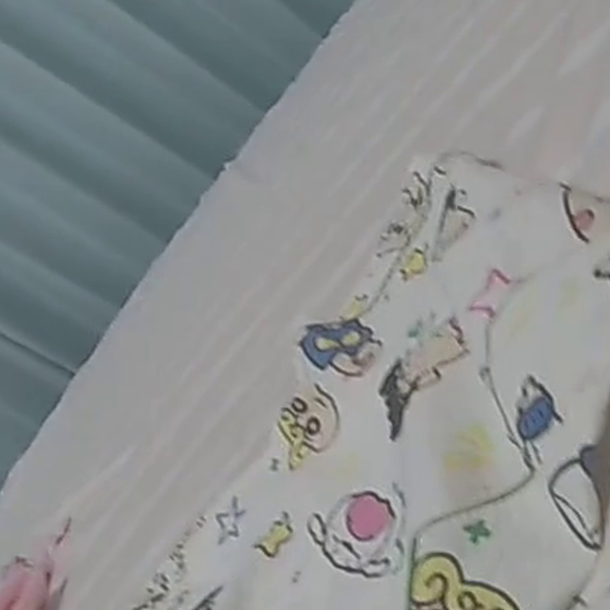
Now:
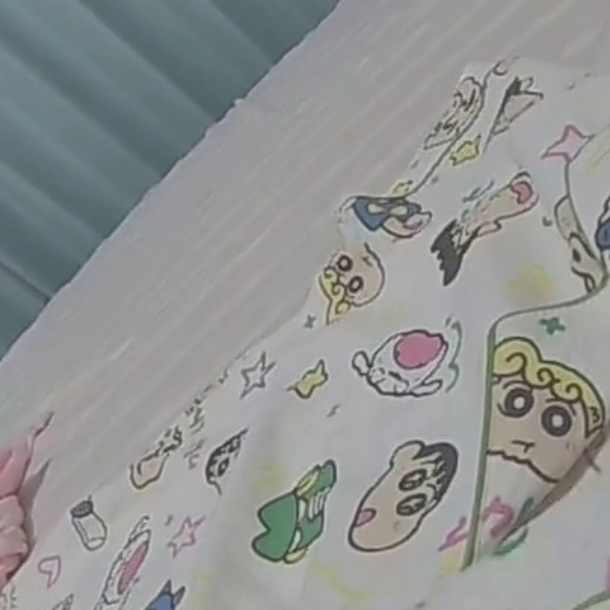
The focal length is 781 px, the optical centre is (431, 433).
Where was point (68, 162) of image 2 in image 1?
[72, 236]
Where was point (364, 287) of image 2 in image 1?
[320, 431]
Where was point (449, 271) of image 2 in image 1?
[394, 422]
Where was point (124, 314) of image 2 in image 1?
[128, 412]
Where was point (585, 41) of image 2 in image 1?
[529, 123]
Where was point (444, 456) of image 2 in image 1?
out of view
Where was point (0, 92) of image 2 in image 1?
out of view
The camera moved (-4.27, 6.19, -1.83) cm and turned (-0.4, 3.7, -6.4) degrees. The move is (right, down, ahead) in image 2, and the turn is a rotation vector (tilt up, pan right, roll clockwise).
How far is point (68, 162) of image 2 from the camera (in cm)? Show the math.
Same point in image 1: (72, 236)
Lens distortion: too large to triangulate
Depth by eye ≈ 155.1 cm
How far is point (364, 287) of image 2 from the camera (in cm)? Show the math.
Same point in image 1: (320, 431)
Lens distortion: small
With the camera's turn undone = (320, 431) rotated by (0.4, -3.7, 6.4) degrees = (269, 410)
Disparity in y = 410 - 287 = 123 px
Pixels from centre = 410 - 433 = -23 px
Depth = (focal length * move down - pixels from centre * move ahead) / disparity = (781 * 6.19 - (-23) * (-1.83)) / 123 = (4834.39 - 42.09) / 123 = 4792.3 / 123 = 39.0 cm
